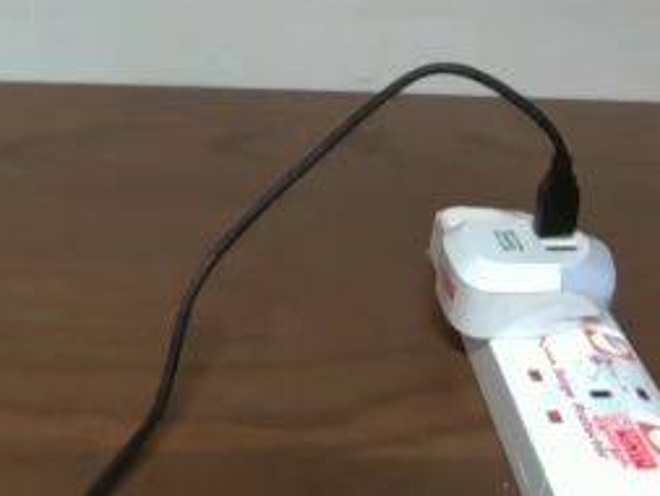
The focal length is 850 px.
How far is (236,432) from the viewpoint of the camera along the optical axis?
330 millimetres

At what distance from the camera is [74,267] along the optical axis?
411 mm

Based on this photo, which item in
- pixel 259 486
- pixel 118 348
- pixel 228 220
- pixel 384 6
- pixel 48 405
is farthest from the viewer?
pixel 384 6

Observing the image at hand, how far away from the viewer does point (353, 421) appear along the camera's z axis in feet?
1.117

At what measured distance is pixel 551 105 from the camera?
634 millimetres

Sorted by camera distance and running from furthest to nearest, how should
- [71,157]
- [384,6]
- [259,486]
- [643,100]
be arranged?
[643,100]
[384,6]
[71,157]
[259,486]

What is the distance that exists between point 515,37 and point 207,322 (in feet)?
1.160

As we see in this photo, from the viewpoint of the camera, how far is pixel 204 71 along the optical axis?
1.991 feet

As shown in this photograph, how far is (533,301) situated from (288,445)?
114mm

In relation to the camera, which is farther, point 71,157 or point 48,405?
point 71,157

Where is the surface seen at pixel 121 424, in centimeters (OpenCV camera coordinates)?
(-8.1, 6.8, 32.7)

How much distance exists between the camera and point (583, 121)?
23.98 inches

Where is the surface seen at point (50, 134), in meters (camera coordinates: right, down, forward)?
(-0.178, -0.073, 0.528)

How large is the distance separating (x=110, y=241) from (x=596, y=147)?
33.1 centimetres

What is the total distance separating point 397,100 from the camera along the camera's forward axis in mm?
615

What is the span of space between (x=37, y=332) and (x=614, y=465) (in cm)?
24.0

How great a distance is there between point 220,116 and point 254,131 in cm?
3.2

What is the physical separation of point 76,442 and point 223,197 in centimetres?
19.5

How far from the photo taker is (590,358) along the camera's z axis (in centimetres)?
34.2

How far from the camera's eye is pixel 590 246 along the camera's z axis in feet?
1.196

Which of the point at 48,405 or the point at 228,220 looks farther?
the point at 228,220

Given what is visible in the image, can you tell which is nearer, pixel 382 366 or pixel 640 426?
pixel 640 426

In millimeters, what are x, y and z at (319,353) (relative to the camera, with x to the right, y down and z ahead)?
(-5, 46, 374)
